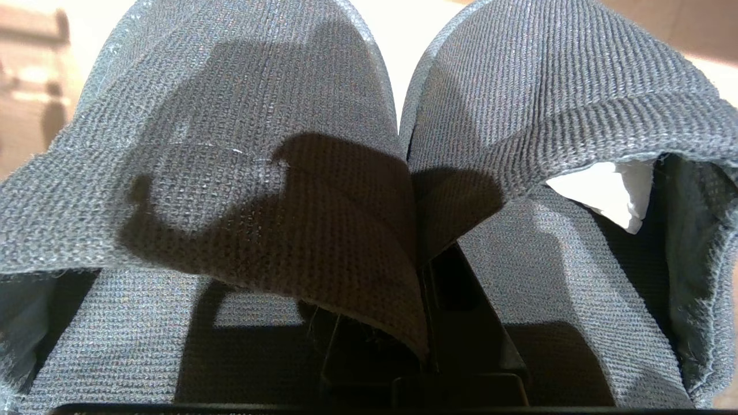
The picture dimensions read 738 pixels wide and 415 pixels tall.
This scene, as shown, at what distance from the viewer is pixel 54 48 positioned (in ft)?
1.432

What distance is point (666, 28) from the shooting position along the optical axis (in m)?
0.433

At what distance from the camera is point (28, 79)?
0.445m

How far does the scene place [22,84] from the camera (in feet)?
1.463

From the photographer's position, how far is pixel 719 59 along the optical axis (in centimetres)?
44.1

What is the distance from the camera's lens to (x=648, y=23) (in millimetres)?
432

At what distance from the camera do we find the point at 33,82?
1.462 ft

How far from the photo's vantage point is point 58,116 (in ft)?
1.492

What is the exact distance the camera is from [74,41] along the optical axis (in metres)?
0.435
